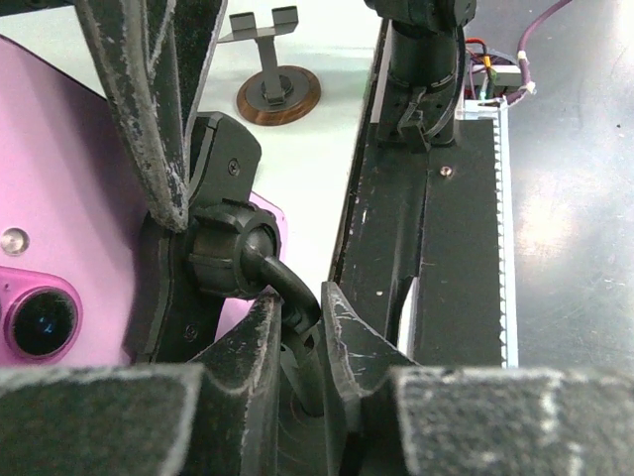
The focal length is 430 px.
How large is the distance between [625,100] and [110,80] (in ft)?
1.519

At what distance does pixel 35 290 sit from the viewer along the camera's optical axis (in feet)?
0.288

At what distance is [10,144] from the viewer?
8.4cm

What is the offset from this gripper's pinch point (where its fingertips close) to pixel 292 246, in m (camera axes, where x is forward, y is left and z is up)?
(0.213, 0.017, 0.011)

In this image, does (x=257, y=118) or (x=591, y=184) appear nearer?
(x=591, y=184)

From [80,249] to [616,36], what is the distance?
55.2cm

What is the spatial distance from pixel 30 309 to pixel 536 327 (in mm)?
298

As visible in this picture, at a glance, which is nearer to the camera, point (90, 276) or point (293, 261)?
point (90, 276)

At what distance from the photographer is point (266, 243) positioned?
12.4 centimetres

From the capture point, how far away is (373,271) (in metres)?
0.337

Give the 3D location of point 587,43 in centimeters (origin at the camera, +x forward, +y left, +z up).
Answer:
(44.8, -28.6, 20.5)

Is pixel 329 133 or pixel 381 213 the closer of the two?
pixel 381 213

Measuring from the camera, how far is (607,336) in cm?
28.3

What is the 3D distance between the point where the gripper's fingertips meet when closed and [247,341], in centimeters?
5.9

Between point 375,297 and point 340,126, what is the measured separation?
0.194 metres

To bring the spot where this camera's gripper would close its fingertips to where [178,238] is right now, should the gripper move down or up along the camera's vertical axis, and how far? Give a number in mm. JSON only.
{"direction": "up", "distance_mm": 18}

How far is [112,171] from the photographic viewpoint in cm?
10.7

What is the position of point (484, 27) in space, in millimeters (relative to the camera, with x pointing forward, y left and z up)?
(485, -192, 240)

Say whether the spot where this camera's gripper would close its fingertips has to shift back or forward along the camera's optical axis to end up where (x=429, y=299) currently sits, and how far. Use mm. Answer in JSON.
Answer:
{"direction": "forward", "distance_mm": 165}

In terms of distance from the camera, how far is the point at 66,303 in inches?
3.75

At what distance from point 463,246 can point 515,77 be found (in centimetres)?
20.9

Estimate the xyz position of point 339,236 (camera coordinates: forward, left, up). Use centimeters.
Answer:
(37.1, -1.9, 0.1)

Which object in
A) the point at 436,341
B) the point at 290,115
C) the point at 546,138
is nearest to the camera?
the point at 436,341

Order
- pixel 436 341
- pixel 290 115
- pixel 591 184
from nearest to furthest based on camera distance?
pixel 436 341, pixel 591 184, pixel 290 115

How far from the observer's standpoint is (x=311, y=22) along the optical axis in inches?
21.30

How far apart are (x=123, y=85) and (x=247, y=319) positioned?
0.193 ft

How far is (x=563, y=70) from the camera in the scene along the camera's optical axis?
0.430m
